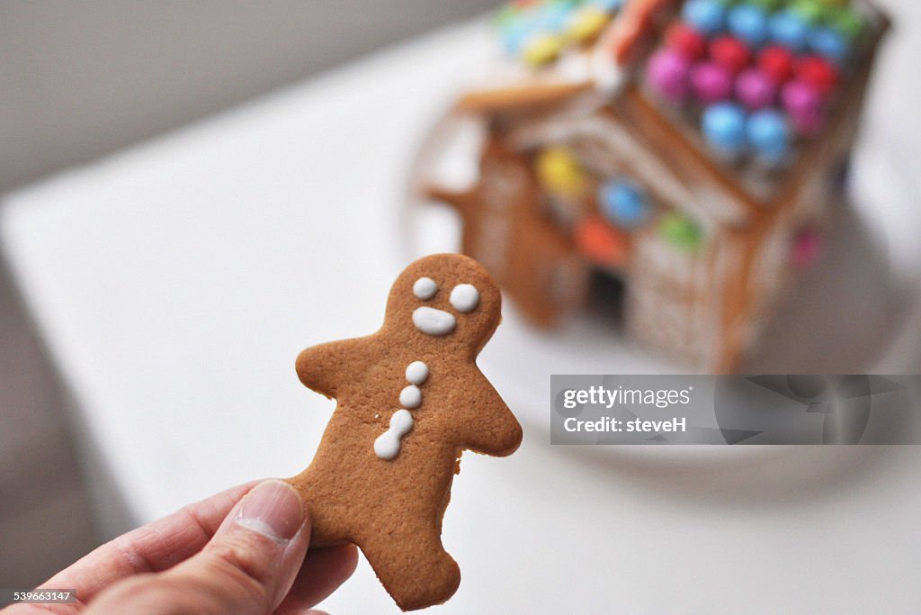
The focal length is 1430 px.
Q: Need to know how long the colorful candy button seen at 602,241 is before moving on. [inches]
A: Maybe 0.6 inches.
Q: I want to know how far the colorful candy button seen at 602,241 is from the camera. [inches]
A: The depth is 14.9 inches.
